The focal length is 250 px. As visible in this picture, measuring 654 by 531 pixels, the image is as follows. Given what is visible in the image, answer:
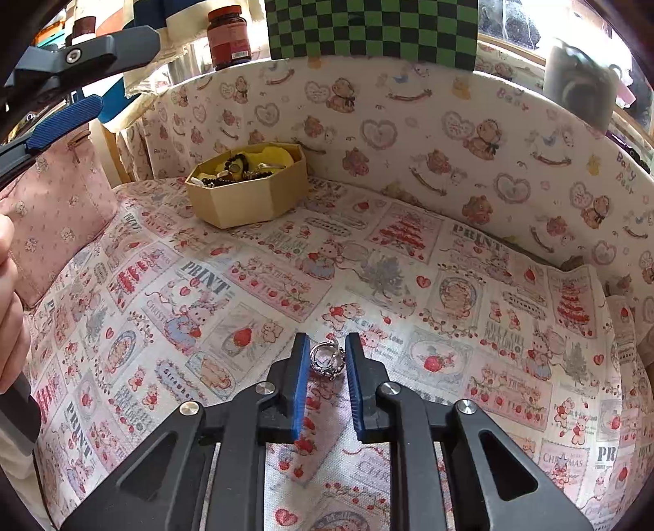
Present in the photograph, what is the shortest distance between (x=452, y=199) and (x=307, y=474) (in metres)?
0.245

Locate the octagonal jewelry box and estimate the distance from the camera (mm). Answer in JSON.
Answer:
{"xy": [247, 186], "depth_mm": 186}

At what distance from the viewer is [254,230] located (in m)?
0.205

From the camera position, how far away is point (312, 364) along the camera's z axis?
13.1cm

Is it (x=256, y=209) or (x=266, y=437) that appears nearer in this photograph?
(x=266, y=437)

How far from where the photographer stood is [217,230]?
21.7cm

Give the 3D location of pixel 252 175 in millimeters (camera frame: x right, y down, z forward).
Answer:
(-81, -108, 249)

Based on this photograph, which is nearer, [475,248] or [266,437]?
[266,437]

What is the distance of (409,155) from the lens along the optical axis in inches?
8.07

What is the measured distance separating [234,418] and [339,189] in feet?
0.790

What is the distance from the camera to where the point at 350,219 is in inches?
8.64

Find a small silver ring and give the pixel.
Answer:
(326, 360)

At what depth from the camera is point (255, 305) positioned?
0.157 metres

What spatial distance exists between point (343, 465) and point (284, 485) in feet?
0.101

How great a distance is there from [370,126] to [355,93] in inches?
1.39

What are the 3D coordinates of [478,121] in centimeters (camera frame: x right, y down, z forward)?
(12.1, -12.4, 14.5)

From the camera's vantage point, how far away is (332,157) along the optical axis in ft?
0.817

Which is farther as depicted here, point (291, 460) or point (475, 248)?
point (475, 248)

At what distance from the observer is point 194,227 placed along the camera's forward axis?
22.3 centimetres
